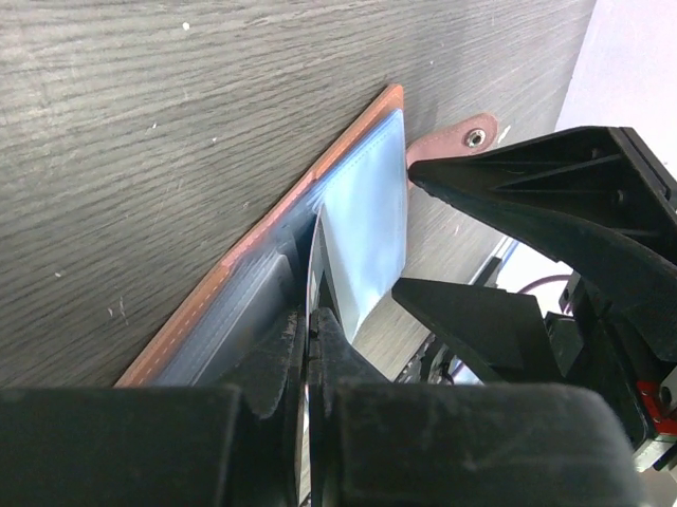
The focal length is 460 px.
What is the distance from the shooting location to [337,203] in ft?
0.523

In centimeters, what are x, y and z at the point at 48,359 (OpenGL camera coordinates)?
(-6.0, -2.2, -9.0)

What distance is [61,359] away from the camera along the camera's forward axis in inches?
3.64

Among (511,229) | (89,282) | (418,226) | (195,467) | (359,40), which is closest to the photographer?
(195,467)

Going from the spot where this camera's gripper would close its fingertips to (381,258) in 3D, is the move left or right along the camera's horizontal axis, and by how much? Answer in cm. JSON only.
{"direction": "right", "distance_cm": 3.1}

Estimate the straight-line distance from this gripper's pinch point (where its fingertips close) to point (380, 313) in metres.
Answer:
0.119

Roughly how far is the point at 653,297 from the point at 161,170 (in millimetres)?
136

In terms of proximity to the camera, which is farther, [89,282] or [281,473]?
[89,282]

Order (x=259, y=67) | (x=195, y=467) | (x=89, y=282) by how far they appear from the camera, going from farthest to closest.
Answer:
1. (x=259, y=67)
2. (x=89, y=282)
3. (x=195, y=467)

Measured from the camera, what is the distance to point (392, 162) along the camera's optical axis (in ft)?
0.600

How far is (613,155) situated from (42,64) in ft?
0.610

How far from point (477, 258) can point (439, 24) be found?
0.298 metres

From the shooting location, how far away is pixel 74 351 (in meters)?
0.094

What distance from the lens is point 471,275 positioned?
462 millimetres

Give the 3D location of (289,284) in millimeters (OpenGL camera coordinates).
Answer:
(-16, -10, -147)

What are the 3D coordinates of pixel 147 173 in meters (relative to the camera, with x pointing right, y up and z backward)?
(-0.041, 0.017, -0.096)

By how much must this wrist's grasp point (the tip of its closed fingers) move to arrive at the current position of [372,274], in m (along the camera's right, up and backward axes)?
(0.027, 0.010, -0.059)

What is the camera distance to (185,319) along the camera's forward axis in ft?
0.381

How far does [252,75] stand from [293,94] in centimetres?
1.9

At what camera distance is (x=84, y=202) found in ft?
0.279

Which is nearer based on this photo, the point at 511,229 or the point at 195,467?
the point at 195,467

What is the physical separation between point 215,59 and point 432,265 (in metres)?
0.246

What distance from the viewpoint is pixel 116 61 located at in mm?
81

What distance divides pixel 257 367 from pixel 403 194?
13.3 centimetres

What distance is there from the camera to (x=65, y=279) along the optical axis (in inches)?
3.43

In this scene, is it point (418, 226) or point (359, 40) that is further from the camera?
point (418, 226)

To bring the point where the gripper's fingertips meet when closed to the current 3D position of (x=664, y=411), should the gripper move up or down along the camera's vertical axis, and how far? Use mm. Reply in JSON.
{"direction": "down", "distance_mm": 34}
